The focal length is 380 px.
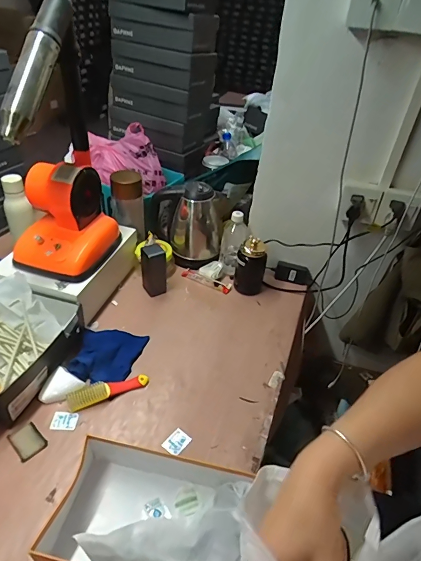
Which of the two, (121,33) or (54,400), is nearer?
(54,400)

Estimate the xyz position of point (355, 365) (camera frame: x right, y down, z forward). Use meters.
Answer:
(0.453, 0.267, 1.186)

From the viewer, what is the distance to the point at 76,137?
821 millimetres

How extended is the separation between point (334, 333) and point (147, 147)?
78.3 centimetres

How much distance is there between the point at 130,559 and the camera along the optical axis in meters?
0.478

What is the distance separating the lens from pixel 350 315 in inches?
41.84

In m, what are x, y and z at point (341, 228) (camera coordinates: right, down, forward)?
(0.329, -0.132, 0.951)

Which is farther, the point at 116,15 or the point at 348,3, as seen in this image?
the point at 116,15

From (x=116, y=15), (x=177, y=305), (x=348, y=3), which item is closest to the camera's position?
(x=348, y=3)

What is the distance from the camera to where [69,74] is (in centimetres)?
74.8

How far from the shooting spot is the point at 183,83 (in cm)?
110.8

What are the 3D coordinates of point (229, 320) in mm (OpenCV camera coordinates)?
(47, 100, 937)

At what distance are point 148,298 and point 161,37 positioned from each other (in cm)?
76.4

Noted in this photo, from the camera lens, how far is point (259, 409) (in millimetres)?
758

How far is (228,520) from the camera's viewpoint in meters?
0.537

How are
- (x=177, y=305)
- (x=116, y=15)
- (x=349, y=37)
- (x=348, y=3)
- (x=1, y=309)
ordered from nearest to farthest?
(x=348, y=3)
(x=349, y=37)
(x=1, y=309)
(x=177, y=305)
(x=116, y=15)

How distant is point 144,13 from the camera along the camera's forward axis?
1.086 meters

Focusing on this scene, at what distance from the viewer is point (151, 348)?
2.792ft

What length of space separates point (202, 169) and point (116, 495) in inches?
38.24

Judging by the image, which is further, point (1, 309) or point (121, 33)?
point (121, 33)

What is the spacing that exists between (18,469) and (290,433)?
796mm

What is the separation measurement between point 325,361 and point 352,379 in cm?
10.7

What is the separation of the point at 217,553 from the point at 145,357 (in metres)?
0.407
